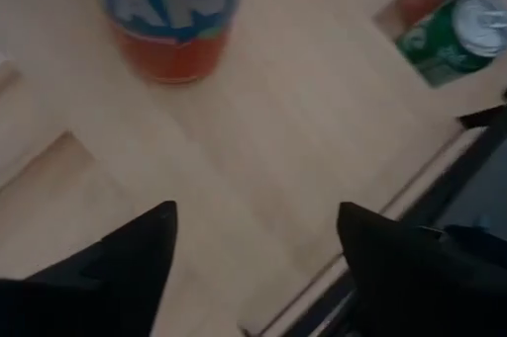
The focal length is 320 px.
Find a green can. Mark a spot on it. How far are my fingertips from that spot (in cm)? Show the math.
Where the fingertips would meet: at (260, 217), depth ~ 11.0 cm
Green can: at (452, 44), depth ~ 25.7 cm
Forward = object depth - fingertip depth = 25.7 - 11.0 = 14.7 cm
Right of the fingertips ~ 16.9 cm
Down from the fingertips ~ -11.4 cm
Distance = sqrt(forward**2 + right**2 + down**2) = sqrt(14.7**2 + 16.9**2 + (-11.4)**2) = 25.1 cm
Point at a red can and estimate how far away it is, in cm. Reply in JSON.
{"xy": [170, 15], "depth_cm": 13.1}
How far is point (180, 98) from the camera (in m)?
0.19
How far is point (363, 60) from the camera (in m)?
0.21
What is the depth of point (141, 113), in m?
0.19
